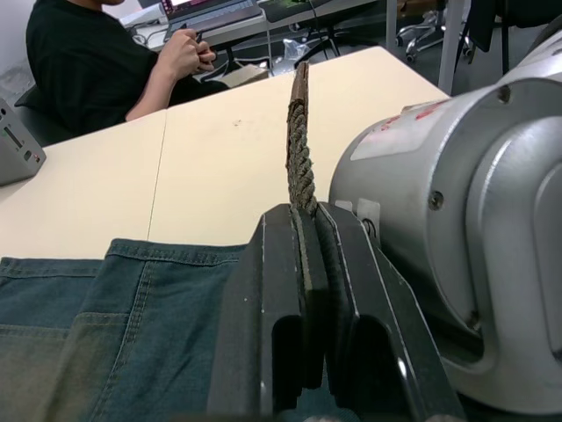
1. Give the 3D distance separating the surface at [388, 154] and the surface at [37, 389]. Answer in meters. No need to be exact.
Roughly 0.31 meters.
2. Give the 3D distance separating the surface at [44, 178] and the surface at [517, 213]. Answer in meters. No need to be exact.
Roughly 0.70 meters.
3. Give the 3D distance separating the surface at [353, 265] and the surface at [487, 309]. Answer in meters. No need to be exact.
Roughly 0.04 meters.
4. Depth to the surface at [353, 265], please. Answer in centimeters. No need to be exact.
Roughly 7 centimeters.
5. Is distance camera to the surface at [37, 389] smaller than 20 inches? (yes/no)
Yes.
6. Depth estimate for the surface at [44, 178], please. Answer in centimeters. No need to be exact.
Roughly 60 centimeters.
